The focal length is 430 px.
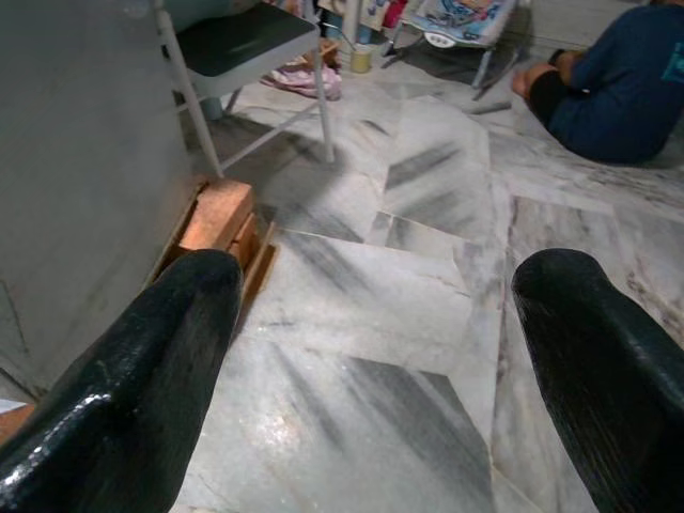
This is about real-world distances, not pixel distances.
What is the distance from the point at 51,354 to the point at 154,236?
25.4cm

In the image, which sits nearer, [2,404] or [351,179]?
[2,404]

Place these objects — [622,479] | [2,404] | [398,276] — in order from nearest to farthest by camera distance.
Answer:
[622,479] → [2,404] → [398,276]

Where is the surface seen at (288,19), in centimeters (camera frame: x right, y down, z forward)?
(-12.7, -54.5, 100.7)

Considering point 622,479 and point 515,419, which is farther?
point 515,419

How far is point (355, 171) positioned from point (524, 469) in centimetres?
86.0

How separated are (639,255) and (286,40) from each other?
1.076 m

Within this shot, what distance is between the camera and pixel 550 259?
90 mm

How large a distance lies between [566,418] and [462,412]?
0.833m

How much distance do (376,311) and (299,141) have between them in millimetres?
650

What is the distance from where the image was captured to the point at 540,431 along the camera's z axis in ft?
2.730

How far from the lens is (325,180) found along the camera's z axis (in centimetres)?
124.2

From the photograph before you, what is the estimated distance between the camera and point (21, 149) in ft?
1.366

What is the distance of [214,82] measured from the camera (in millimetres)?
827

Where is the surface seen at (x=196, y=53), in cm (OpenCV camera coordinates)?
(-29.0, -39.3, 85.2)

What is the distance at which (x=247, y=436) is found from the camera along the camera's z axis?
2.522 ft

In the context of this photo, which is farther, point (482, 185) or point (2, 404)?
point (482, 185)

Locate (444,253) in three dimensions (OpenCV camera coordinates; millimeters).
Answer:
(260, 5, 1102)

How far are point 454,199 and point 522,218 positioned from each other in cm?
19.6

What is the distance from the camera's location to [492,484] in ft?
2.496

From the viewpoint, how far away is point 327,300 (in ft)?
3.189

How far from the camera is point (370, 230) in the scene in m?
1.129

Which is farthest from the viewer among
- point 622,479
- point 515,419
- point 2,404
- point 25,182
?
point 515,419
